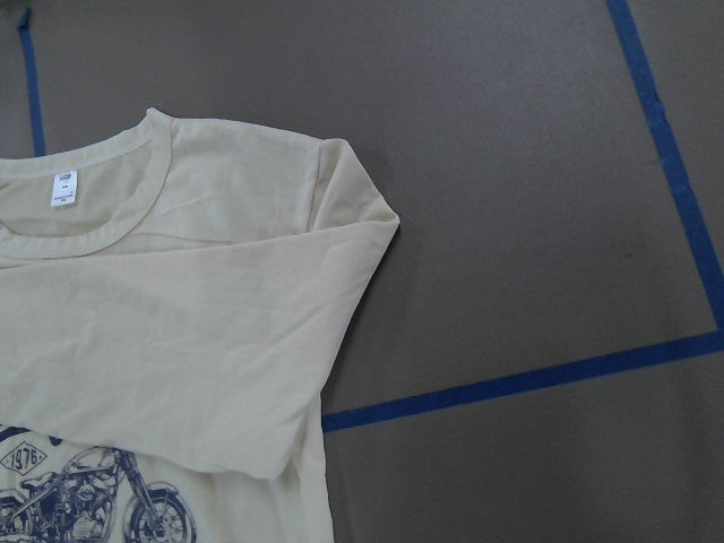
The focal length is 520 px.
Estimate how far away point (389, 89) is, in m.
0.322
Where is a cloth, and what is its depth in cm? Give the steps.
Location: (179, 302)
Edge pixels: (148, 478), (212, 119)
Size in the image = sqrt((212 - 148)^2 + (478 - 119)^2) = 365 px
Real size ≈ 23.6 cm
Depth = focal length * real size / size in the image = 520 * 23.6 / 365 = 33.6 cm
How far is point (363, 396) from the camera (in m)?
0.303
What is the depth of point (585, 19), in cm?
29.4
